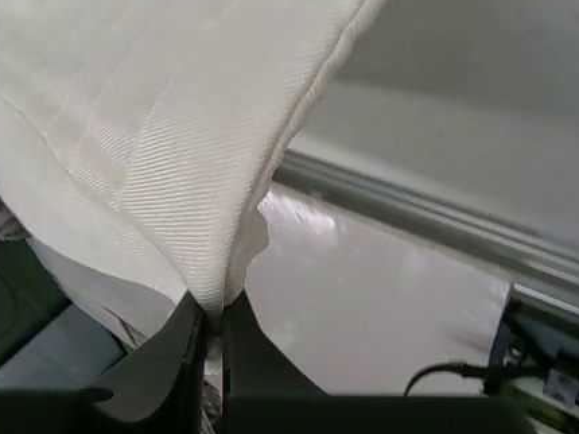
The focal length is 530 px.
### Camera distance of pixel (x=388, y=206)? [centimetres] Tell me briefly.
The camera is 32.1 centimetres from pixel (x=388, y=206).

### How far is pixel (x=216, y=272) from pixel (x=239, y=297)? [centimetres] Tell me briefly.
About 1.0 centimetres, straight-line.

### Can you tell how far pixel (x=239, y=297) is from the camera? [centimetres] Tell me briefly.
I'd estimate 12.8 centimetres.

